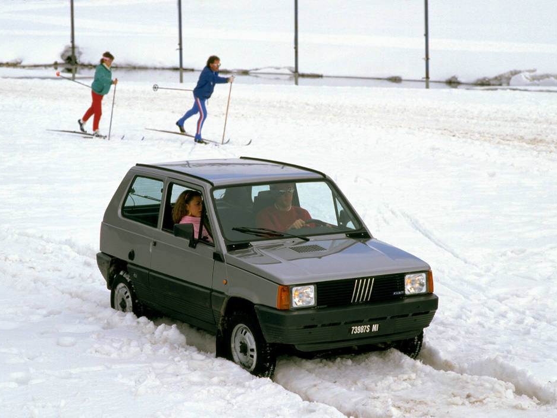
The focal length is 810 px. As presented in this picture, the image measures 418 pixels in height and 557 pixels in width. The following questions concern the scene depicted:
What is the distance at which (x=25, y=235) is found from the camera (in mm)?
11048

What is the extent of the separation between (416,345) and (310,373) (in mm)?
921

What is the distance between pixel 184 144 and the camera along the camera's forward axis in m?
18.4

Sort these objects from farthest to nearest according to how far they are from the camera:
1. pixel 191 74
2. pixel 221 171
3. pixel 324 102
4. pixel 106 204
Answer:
1. pixel 191 74
2. pixel 324 102
3. pixel 106 204
4. pixel 221 171

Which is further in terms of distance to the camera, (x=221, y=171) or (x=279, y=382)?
(x=221, y=171)

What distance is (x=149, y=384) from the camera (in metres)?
5.71

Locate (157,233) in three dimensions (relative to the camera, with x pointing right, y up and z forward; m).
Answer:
(-1.07, -0.21, 7.13)

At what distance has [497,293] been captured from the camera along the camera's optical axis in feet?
28.1

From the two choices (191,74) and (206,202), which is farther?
(191,74)

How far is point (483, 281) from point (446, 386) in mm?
3423

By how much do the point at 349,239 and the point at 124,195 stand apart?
93.0 inches

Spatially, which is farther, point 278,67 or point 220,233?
point 278,67

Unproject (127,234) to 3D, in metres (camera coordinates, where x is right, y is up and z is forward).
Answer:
(-1.42, -0.24, 7.54)

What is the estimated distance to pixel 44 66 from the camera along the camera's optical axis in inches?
1614

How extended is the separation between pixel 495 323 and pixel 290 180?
238cm

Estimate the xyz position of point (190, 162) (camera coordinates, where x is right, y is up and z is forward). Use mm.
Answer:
(-857, 453, 7807)

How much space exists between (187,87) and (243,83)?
4483 millimetres

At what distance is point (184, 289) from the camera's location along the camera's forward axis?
6714 millimetres

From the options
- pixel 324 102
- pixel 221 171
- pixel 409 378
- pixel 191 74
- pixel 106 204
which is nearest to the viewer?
pixel 409 378

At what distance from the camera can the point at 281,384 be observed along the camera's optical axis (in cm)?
600

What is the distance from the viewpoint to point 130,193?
25.4 feet

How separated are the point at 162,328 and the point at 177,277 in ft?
1.67

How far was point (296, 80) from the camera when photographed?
119 feet
